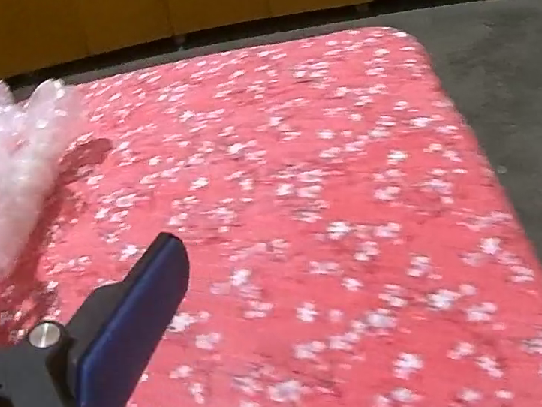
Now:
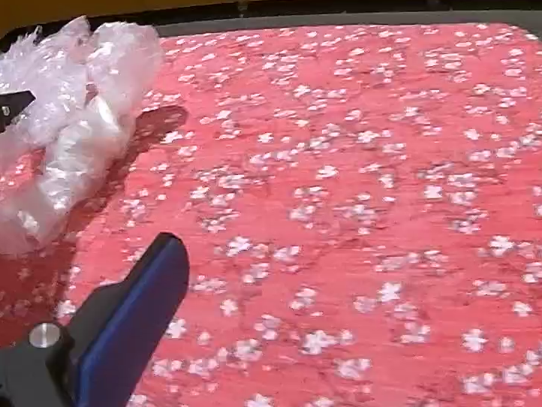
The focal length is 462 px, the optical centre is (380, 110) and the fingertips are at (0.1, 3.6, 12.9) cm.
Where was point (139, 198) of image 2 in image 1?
[59, 224]
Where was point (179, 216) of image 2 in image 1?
[87, 234]
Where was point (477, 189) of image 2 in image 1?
[325, 182]
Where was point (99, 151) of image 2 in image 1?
[33, 191]
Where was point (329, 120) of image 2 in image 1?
[206, 138]
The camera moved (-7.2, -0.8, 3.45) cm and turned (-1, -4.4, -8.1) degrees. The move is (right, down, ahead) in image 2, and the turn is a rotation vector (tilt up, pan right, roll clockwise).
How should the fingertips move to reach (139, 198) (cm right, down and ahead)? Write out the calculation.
Match in image 1: (59, 224)
Lens distortion: too large to triangulate
Depth by eye: about 24.1 cm
Right of the camera: about -14.1 cm
Down from the camera: about 5.1 cm
From the fingertips = (right, down, depth) - fingertips = (-14.1, 5.1, 24.1) - (0.1, 3.6, 12.9) = (-14.2, 1.5, 11.2) cm
If I closed now, would that point be between the fingertips? no
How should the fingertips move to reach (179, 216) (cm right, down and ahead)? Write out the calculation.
Match in image 1: (87, 234)
Lens distortion: too large to triangulate
Depth by eye: about 23.2 cm
Right of the camera: about -11.0 cm
Down from the camera: about 5.8 cm
From the fingertips = (right, down, depth) - fingertips = (-11.0, 5.8, 23.2) - (0.1, 3.6, 12.9) = (-11.1, 2.2, 10.3) cm
If I closed now, would that point be between the fingertips? no
